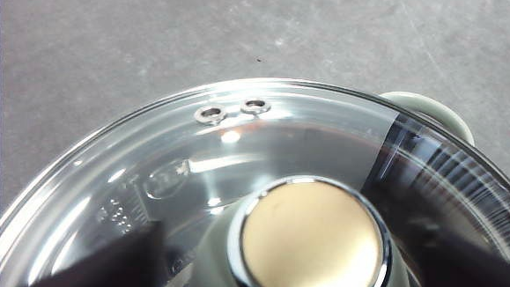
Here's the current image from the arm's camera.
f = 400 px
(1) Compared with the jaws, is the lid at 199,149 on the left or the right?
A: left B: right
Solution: A: left
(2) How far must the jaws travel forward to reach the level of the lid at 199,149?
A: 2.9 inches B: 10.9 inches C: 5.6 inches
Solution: A: 2.9 inches
